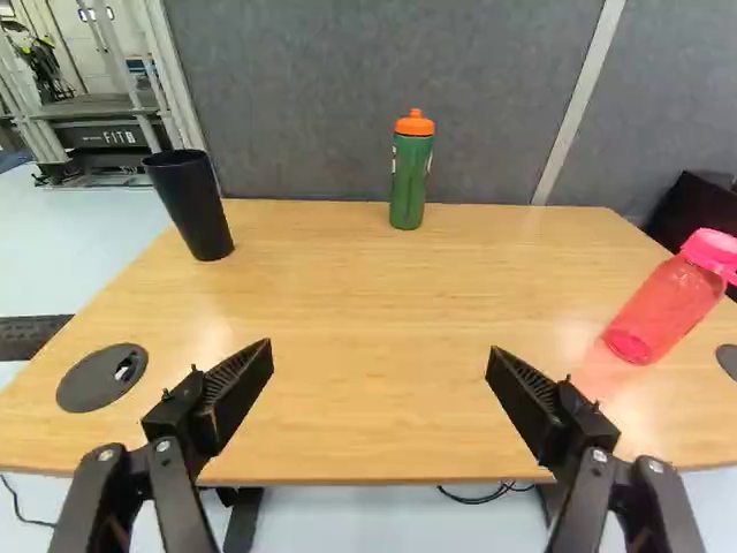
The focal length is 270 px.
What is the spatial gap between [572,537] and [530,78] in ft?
2.447

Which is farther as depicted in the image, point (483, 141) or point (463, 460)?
point (483, 141)

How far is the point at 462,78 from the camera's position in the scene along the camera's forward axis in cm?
56.1

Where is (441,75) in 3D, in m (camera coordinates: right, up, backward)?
(0.129, 0.435, -0.558)

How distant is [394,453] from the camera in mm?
257

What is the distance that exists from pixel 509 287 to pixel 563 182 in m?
0.450

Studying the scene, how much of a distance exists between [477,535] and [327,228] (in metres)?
0.846

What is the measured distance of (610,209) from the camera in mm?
705

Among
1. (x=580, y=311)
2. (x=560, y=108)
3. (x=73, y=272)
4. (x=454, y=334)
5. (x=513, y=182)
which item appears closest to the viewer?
(x=454, y=334)

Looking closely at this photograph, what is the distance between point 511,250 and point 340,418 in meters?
0.448

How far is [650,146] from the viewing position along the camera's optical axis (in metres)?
0.640

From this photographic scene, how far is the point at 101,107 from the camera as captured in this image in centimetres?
208.0

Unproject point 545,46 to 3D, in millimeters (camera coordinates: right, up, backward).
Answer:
(327, 473, -526)

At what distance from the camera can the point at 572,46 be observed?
20.67 inches

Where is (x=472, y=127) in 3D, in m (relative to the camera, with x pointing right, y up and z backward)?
(0.213, 0.364, -0.621)

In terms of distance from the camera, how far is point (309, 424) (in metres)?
0.276

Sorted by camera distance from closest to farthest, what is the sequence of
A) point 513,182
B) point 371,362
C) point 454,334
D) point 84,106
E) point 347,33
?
1. point 371,362
2. point 454,334
3. point 347,33
4. point 513,182
5. point 84,106

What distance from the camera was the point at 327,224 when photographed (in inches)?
23.96

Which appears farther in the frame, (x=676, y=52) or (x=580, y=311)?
(x=676, y=52)

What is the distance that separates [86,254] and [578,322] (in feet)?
7.873

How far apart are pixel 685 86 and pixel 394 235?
2.310ft

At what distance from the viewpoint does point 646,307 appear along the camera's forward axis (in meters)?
0.306
